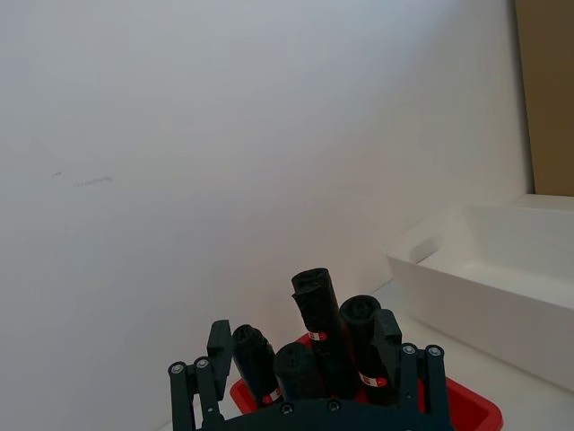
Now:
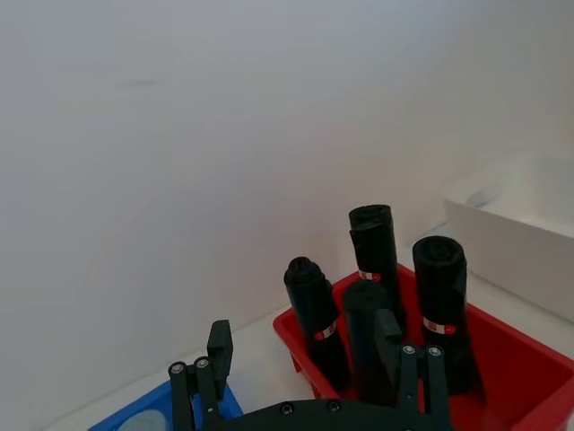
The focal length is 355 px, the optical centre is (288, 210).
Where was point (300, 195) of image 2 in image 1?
[255, 263]
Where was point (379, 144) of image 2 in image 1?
[325, 209]
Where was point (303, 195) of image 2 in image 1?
[258, 262]
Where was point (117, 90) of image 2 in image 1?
[76, 187]
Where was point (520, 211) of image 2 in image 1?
[464, 257]
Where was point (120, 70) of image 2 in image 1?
[79, 170]
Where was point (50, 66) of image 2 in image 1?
[15, 173]
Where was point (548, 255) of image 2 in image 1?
[473, 301]
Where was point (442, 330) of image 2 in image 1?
[375, 383]
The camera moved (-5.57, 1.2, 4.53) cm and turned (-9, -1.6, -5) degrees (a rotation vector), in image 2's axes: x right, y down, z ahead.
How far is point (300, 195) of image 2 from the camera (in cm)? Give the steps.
Same point in image 1: (255, 263)
Lens distortion: small
With the camera's turn undone = (255, 263) rotated by (9, 1.6, 5) degrees = (263, 204)
Parallax in x = 263 − 300 = -37 px
Pixels from centre = 263 − 288 = -25 px
Depth = (focal length × move right − pixels from centre × move ahead) / parallax = (355 × (-5.57) − (-25) × 4.53) / (-37) = (-1977.35 − (-113.25)) / (-37) = -1864.1 / (-37) = 50.4 cm
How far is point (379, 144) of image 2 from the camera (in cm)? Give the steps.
Same point in image 1: (325, 209)
Lens distortion: small
With the camera's turn undone = (325, 209) rotated by (9, 1.6, 5) degrees = (338, 156)
Parallax in x = 338 − 379 = -41 px
Pixels from centre = 338 − 288 = 50 px
Depth = (focal length × move right − pixels from centre × move ahead) / parallax = (355 × (-5.57) − 50 × 4.53) / (-41) = (-1977.35 − 226.5) / (-41) = -2203.85 / (-41) = 53.8 cm
